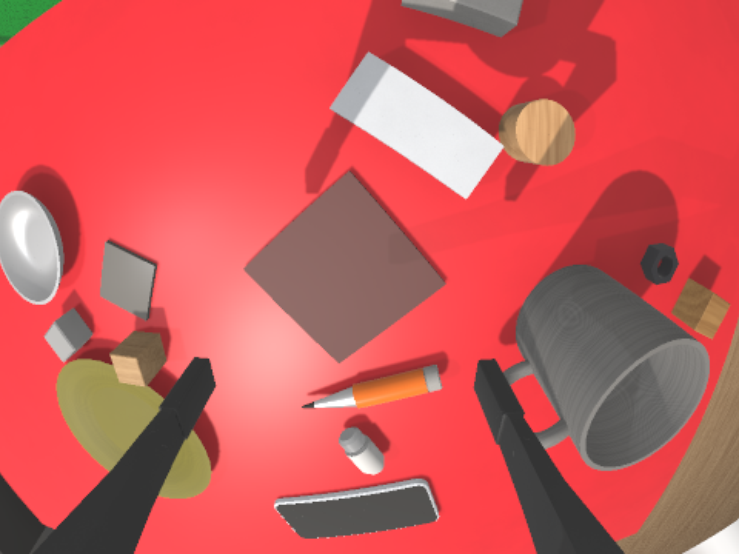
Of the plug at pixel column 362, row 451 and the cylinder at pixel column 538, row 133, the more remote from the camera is the plug.
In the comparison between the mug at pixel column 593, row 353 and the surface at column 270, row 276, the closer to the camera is the mug at pixel column 593, row 353.
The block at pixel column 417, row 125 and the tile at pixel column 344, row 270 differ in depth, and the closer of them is the block.
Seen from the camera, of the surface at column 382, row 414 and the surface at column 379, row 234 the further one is the surface at column 382, row 414.
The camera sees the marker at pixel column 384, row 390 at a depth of 9.2 inches.
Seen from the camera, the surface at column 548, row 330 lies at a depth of 7.4 inches.
